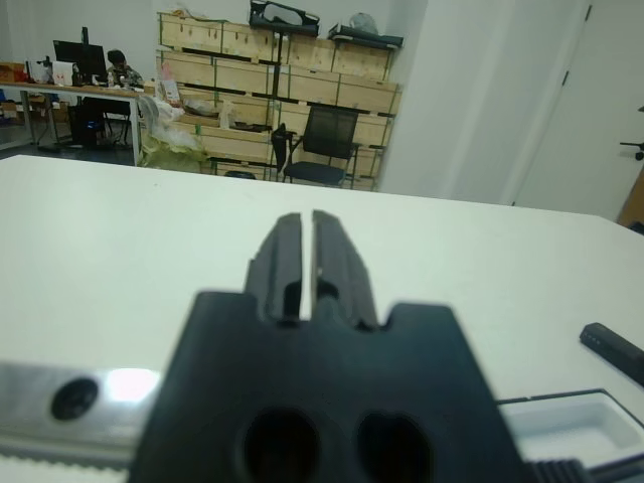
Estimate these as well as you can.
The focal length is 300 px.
> Could you tell me how far apart pixel (583,23) and pixel (620,206) really are (cm)? Number only.
157
> I'm wondering how far pixel (636,336) is from pixel (399,156). I need it in cm. Number only.
276
> Compared with pixel (399,156), is pixel (620,206) farther from the camera? Yes or no?
no
> Give me the range from the camera to pixel (137,101). I need it in cm. Number only.
238
> Need the farther of pixel (636,336) and pixel (583,23) from the camera.
pixel (583,23)
> From where this photo was taken, how far away is pixel (41,257) (cm)? Number only.
29
> Work out how far pixel (357,135) is from the camera's viewpoint. I need it in cm. Number only.
287
> What is the distance between pixel (41,257) and pixel (357,135), measured point to point (cm)? Number only.
289
